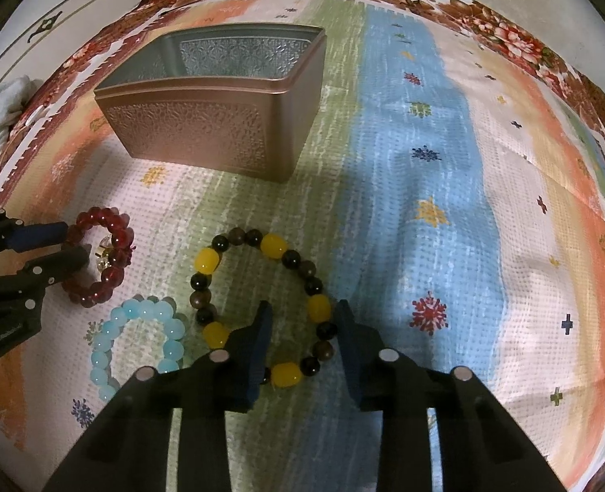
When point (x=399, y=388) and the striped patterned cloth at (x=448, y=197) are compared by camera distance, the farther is the striped patterned cloth at (x=448, y=197).
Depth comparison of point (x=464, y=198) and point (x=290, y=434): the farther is point (x=464, y=198).
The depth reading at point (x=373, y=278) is 124mm.
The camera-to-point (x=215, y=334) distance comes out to 113mm.
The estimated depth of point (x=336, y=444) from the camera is 90mm.
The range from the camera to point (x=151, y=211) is 142mm.
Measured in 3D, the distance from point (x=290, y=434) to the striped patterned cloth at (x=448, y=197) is 164mm.
